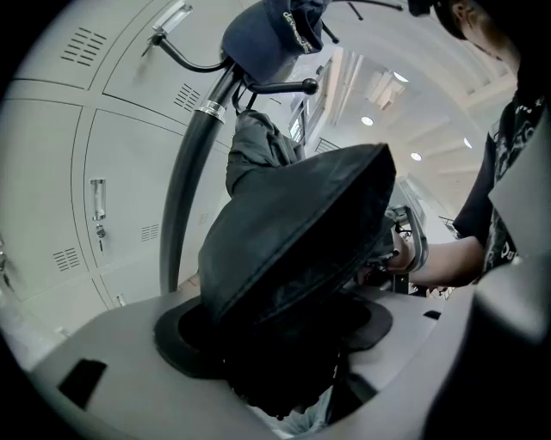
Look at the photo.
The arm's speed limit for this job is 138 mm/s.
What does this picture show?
A wide-angle wrist or gripper view shows dark fabric items in front of a dark stand with a navy cap hanging on it, with pale lockers on the left and a person on the right.
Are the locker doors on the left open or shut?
The locker doors on the left are shut.
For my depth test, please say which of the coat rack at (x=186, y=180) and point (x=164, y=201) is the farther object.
point (x=164, y=201)
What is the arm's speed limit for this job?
The arm's speed limit is 138 mm/s.
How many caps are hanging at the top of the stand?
There is one cap hanging at the top of the stand.
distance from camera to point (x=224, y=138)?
450 mm
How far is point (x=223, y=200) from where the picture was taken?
677 mm
